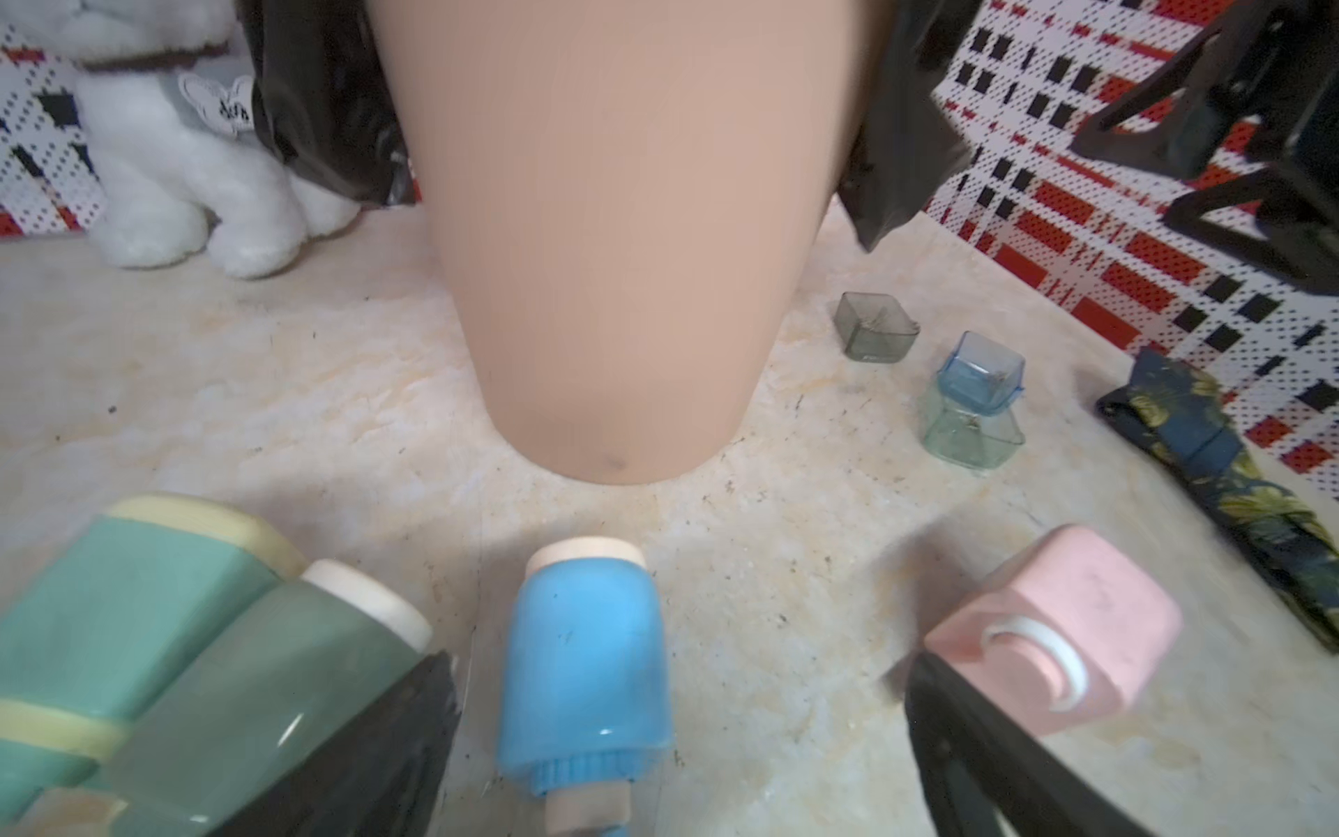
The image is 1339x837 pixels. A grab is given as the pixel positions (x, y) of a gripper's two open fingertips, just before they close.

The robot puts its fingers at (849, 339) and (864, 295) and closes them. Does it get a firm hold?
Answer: No

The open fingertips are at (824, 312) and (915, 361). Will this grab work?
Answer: Yes

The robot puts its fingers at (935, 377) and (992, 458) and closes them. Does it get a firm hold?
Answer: No

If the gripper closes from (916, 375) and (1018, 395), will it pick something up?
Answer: Yes

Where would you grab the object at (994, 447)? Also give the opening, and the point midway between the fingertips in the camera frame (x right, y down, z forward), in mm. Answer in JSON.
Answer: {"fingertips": [[914, 370], [1022, 420]], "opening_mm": 86, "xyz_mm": [235, -15, 380]}

